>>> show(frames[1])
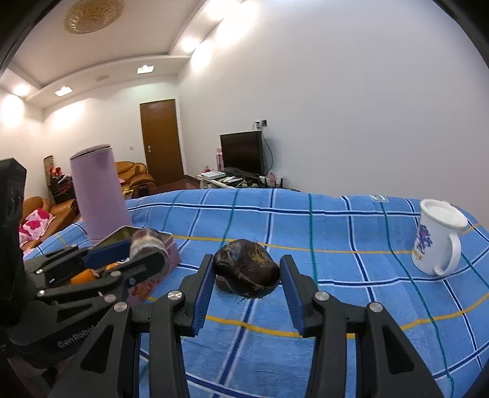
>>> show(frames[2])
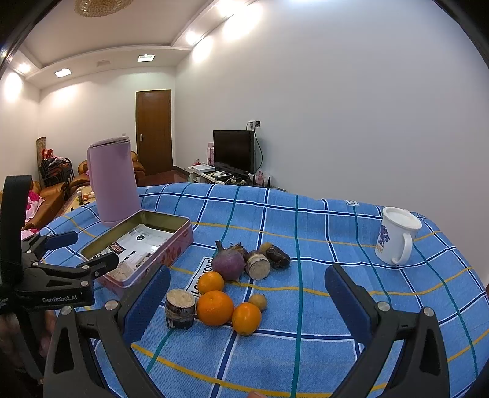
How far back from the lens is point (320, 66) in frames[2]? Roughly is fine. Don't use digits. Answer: one hundred eight centimetres
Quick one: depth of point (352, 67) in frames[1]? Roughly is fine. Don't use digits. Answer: eighty-two centimetres
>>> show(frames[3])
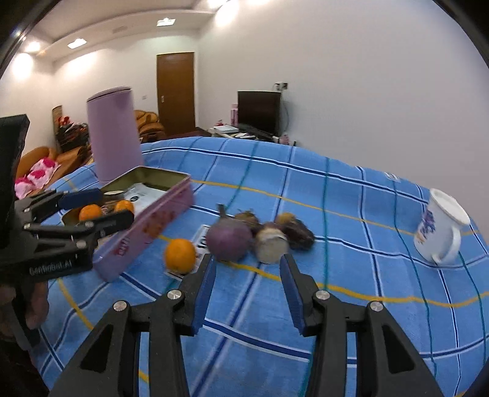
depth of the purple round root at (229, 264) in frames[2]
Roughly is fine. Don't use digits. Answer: twenty-six centimetres
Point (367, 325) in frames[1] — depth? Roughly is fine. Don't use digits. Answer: five centimetres
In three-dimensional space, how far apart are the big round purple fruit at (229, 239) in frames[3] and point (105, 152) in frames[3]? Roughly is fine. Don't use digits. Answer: thirty-seven centimetres
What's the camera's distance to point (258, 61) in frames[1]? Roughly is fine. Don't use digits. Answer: one hundred forty-six centimetres
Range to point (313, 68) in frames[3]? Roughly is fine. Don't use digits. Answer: one hundred fifteen centimetres
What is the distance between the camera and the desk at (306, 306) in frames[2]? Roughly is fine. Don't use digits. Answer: twenty-two centimetres
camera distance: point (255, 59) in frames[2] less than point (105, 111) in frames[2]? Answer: yes
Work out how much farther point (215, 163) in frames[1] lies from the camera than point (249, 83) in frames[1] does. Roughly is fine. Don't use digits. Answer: one hundred sixteen centimetres
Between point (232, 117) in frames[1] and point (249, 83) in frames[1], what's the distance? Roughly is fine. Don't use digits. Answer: fifty-four centimetres
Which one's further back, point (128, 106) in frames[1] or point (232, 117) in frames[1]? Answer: point (128, 106) in frames[1]
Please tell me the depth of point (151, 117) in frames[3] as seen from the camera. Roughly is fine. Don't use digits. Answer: three hundred five centimetres
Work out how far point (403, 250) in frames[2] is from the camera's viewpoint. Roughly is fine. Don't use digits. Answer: twenty-seven centimetres
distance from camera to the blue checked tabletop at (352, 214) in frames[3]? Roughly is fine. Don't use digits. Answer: twenty-nine centimetres
